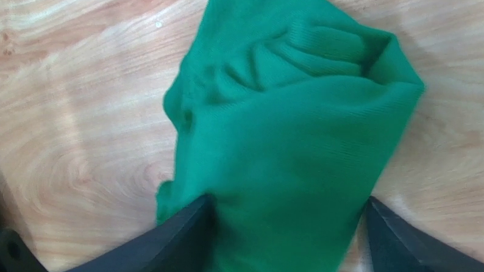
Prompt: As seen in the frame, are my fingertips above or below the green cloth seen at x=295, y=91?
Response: The fingertips appear below the green cloth seen at x=295, y=91 in the frame.

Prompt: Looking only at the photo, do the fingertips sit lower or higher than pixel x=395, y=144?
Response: The fingertips are lower in the photo.

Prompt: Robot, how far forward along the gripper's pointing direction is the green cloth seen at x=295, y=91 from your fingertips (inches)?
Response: Looks like 1.1 in.

